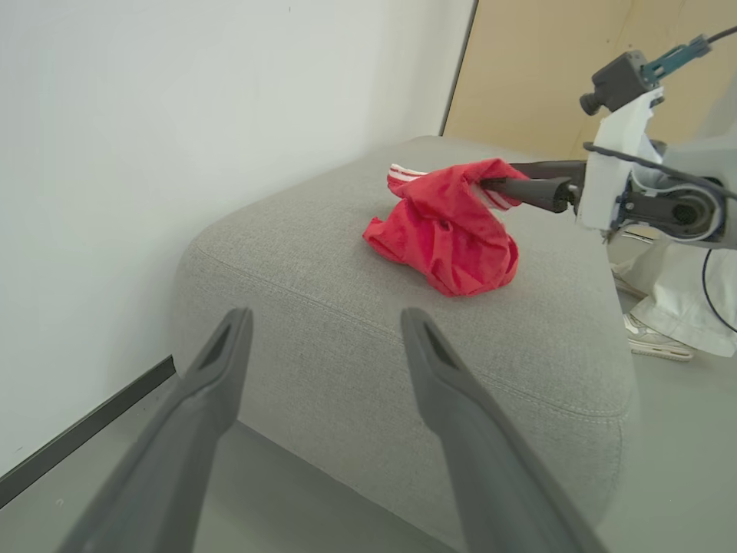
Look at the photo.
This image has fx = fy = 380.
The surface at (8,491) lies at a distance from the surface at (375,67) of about 104.3 cm.
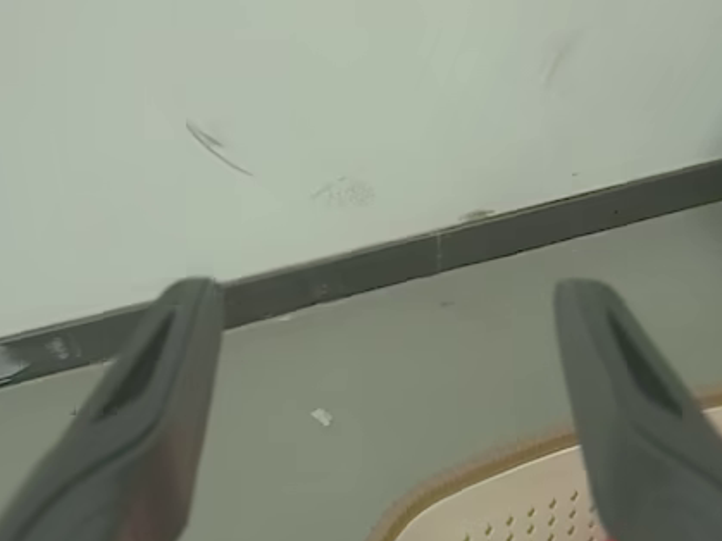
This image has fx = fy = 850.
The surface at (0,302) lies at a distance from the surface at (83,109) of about 17.4 cm.
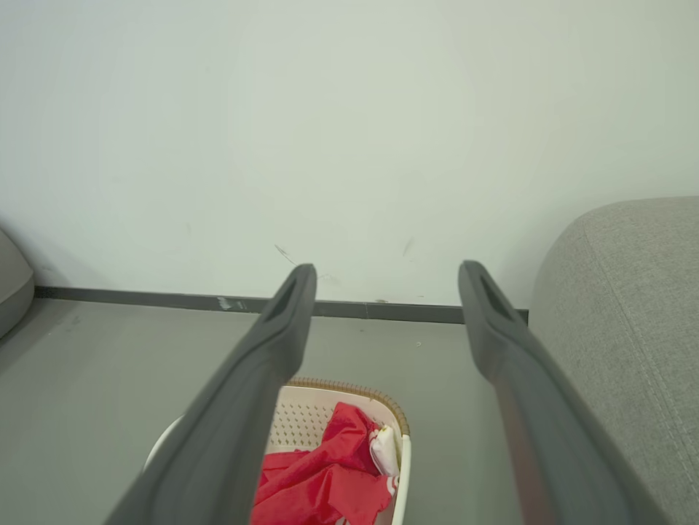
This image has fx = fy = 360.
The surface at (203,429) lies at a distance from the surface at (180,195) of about 72.6 cm.
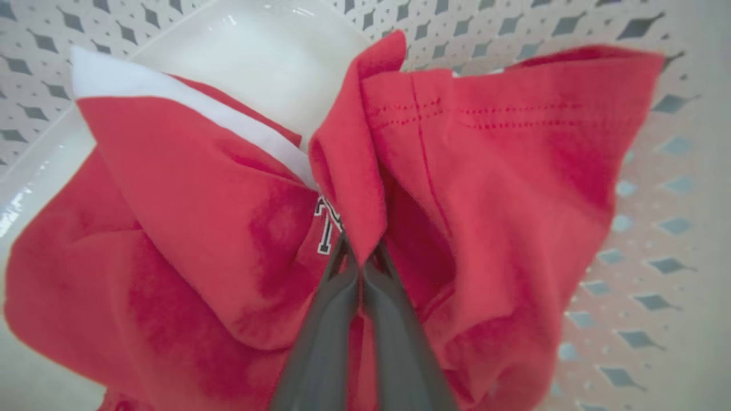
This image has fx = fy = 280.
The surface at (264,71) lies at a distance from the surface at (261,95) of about 1.3 cm.
